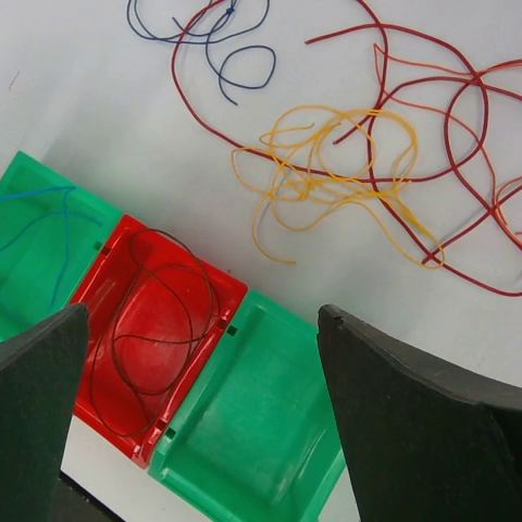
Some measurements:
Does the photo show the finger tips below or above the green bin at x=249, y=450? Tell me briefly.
In the photo, the finger tips are above the green bin at x=249, y=450.
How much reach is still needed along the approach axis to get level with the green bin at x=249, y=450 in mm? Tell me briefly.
Looking down the gripper's axis, the fingertips are behind the green bin at x=249, y=450 by 27mm.
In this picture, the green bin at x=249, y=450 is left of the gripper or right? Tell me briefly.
To line up with the green bin at x=249, y=450, the gripper must shift right.
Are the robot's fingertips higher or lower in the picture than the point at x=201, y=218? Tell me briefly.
The robot's fingertips are lower in the picture.
